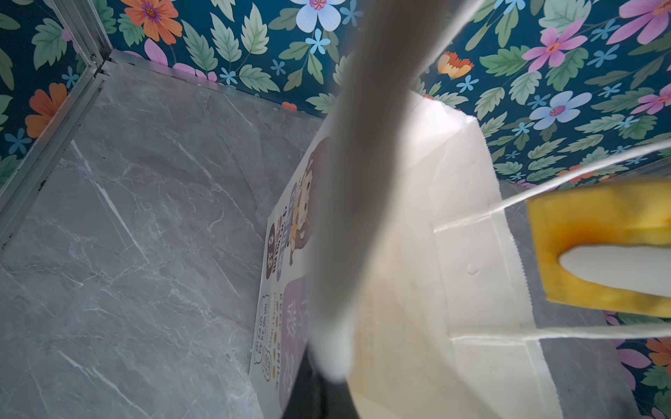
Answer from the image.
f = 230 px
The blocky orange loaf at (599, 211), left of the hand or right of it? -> Looks like right.
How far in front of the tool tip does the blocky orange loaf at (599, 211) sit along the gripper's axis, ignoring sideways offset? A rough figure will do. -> About 9 centimetres along the axis.
